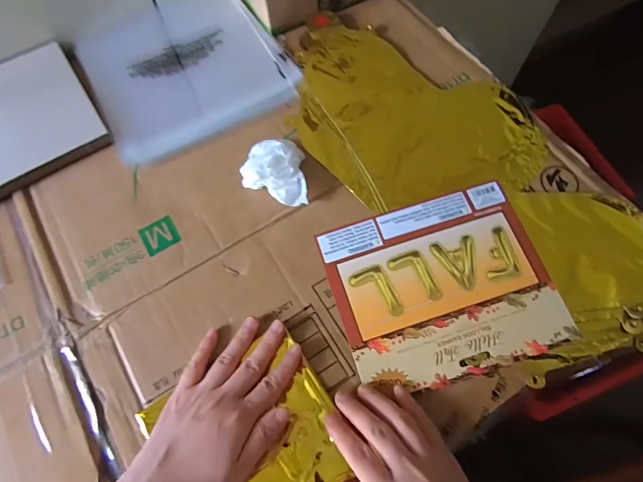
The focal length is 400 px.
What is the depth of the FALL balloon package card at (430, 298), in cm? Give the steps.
Endpoints: (343, 325), (541, 261)
Physical span ≈ 19.0 cm
Span in the image = √((541 - 343)² + (325 - 261)²) = 208 px
Distance from the camera = focal length · physical span / span in the image = 400 · 19.0 / 208 = 36.5 cm
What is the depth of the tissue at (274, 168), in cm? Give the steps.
Endpoints: (239, 172), (303, 173)
Physical span ≈ 6.3 cm
Span in the image = √((303 - 239)² + (173 - 172)²) = 64 px
Distance from the camera = focal length · physical span / span in the image = 400 · 6.3 / 64 = 39.4 cm
